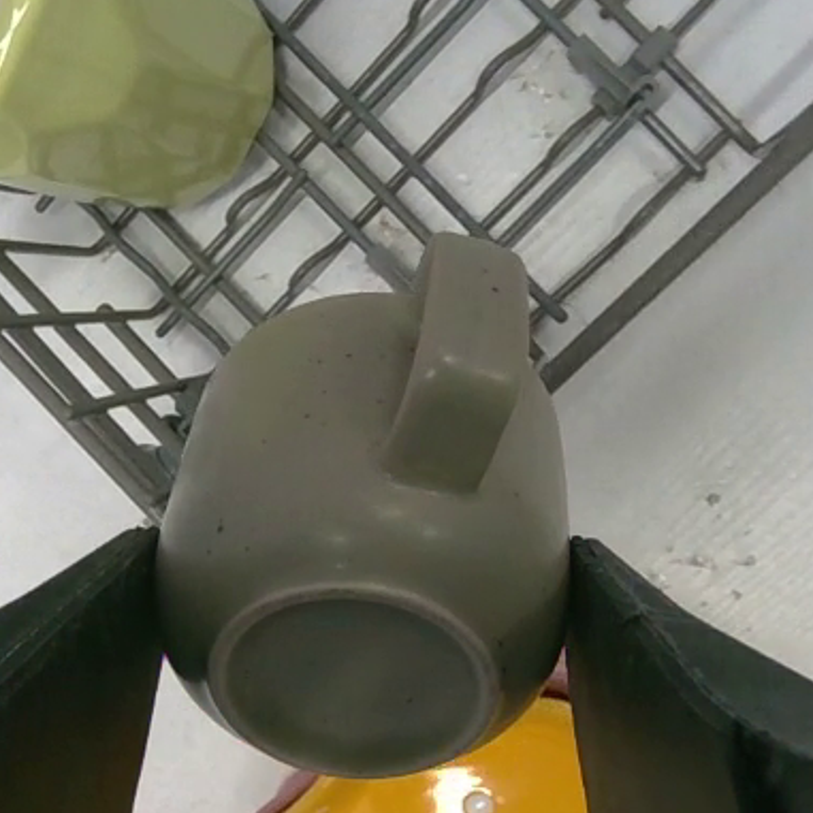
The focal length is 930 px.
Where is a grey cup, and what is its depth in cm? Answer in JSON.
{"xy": [361, 545], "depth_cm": 11.5}
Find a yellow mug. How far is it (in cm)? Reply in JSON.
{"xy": [48, 52], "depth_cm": 19.1}
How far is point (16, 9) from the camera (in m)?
0.183
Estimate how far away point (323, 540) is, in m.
0.115
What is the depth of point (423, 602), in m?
0.115
